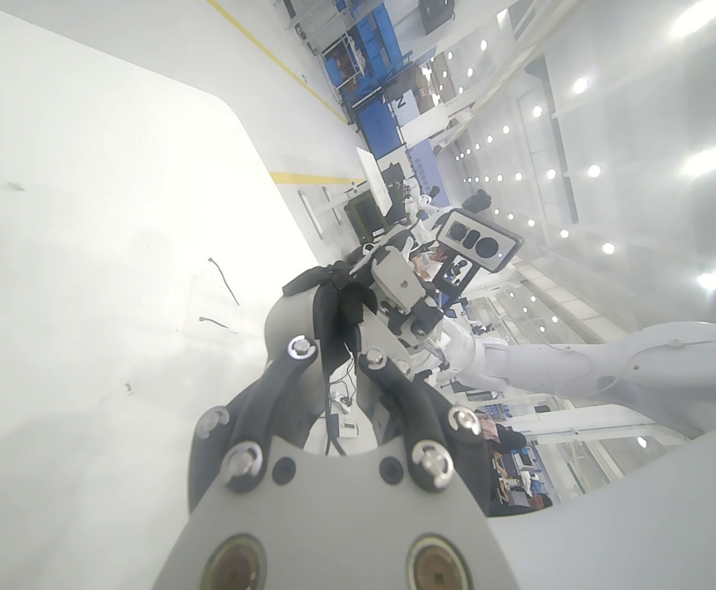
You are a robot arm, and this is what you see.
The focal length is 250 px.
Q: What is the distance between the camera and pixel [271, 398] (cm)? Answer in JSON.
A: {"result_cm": 7.6}
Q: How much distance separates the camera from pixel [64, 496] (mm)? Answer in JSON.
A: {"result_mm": 194}
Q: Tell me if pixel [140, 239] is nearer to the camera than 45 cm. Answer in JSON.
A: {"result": true}
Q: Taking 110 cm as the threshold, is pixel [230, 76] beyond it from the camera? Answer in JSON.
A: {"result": true}
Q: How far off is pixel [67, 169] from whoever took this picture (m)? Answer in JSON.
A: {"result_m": 0.271}
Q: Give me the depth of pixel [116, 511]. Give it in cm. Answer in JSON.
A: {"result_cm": 21.6}
